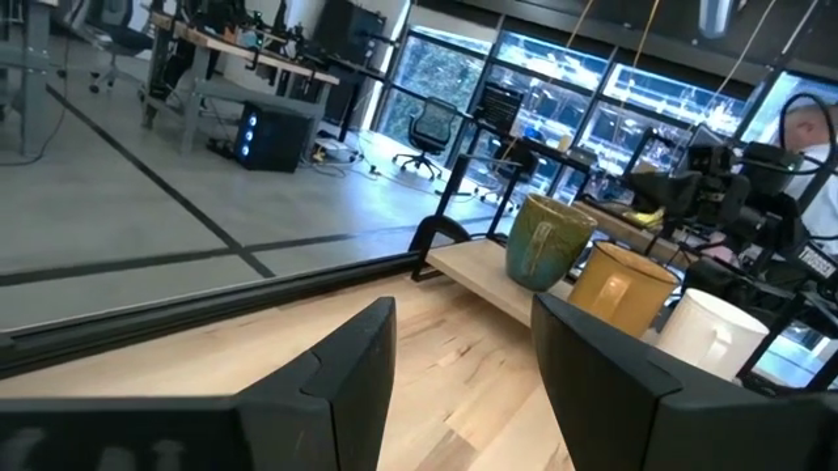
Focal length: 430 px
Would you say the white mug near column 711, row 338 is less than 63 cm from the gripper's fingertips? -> yes
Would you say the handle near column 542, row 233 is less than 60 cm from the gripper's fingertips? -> yes
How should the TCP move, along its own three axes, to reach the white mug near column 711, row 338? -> 29.0 cm right, 19.1 cm down, 28.3 cm forward
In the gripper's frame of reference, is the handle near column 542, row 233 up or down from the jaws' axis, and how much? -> 11.3 cm down
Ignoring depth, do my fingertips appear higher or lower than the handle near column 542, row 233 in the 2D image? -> lower
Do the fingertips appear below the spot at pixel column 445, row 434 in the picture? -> no
